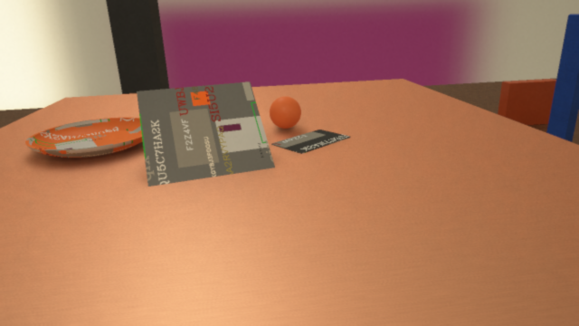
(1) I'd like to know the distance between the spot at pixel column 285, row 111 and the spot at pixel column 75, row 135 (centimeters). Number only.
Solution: 28.2
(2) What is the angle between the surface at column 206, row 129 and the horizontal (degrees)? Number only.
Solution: 40
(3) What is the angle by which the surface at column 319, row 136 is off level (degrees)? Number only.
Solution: 0
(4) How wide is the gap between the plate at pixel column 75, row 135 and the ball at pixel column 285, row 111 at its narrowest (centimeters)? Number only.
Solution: 14.5
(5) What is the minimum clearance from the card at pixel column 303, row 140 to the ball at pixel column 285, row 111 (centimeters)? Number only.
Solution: 2.5
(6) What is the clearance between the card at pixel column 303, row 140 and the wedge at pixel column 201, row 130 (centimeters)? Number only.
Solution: 1.8
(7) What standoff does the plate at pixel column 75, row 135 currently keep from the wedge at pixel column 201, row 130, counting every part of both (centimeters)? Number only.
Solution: 2.7
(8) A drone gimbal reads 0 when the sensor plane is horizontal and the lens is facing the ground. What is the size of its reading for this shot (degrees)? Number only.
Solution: 70
